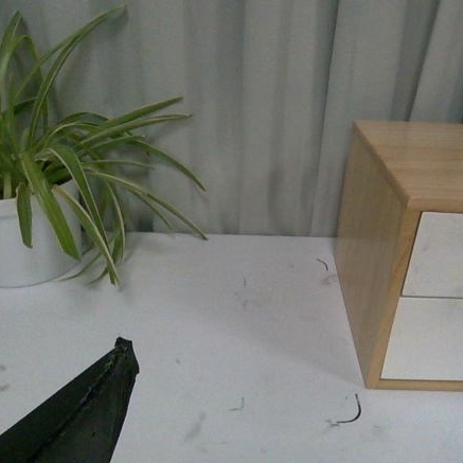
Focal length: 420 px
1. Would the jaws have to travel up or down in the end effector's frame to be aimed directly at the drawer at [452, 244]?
down
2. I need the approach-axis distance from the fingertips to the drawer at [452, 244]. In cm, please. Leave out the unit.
21.9
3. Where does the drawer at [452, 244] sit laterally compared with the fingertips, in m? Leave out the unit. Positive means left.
-0.145
